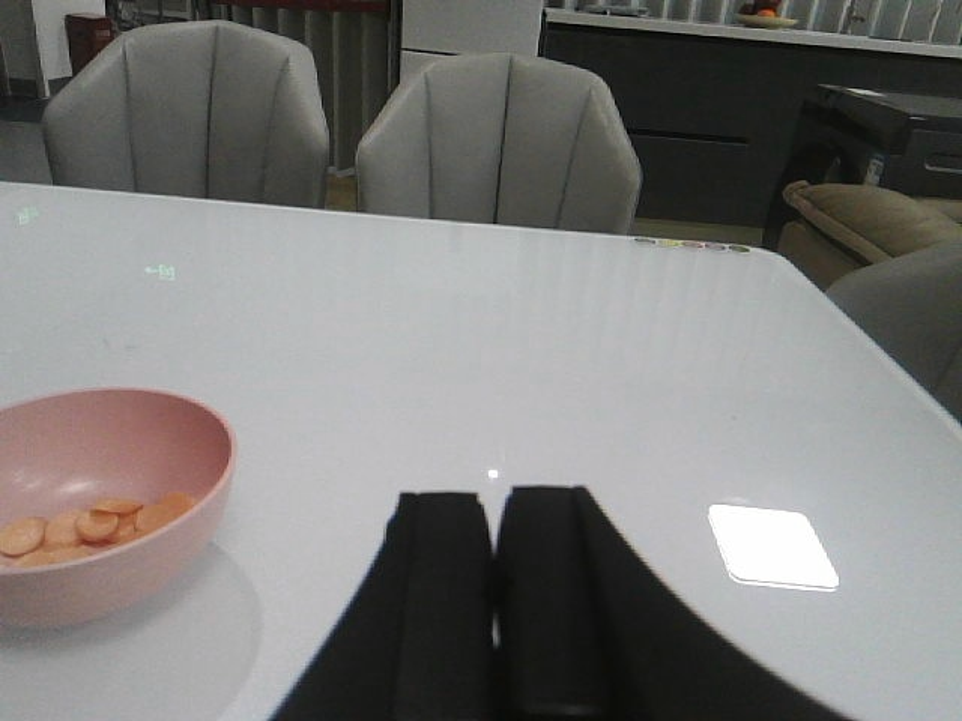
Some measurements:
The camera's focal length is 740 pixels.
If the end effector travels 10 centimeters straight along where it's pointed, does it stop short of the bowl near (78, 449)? yes
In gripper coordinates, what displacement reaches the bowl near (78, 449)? left 8.1 inches, down 4.4 inches and forward 9.2 inches
